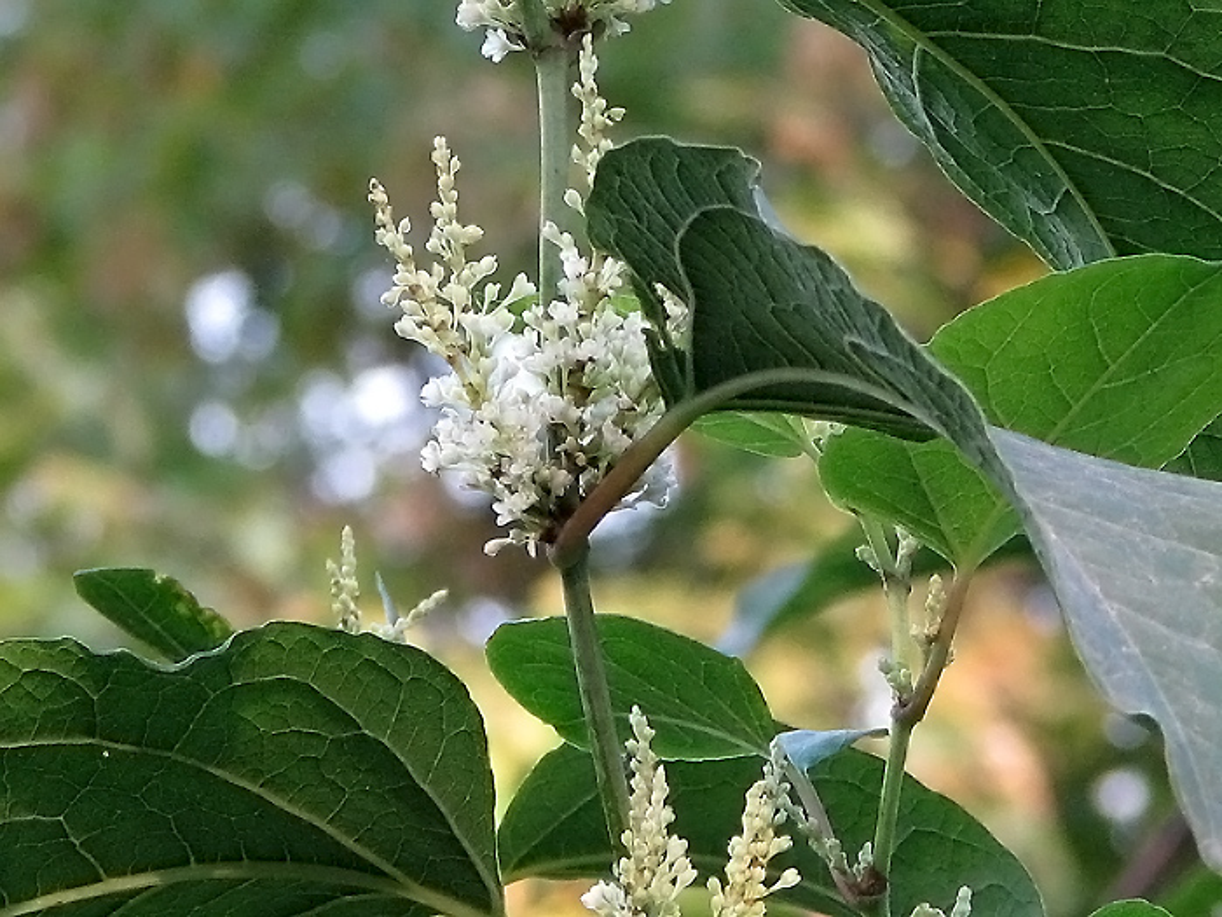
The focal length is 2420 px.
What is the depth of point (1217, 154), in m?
0.38
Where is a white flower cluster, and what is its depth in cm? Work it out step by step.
Position in the image: (528, 360)
Opposite edges: (444, 140), (562, 521)
Span in the image = sqrt((562 - 444)^2 + (521 - 140)^2) = 399 px
Physical span ≈ 5.8 cm
Depth = focal length * physical span / span in the image = 2420 * 5.8 / 399 = 35.2 cm
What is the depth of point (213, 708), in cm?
36.9
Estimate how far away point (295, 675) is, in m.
0.37
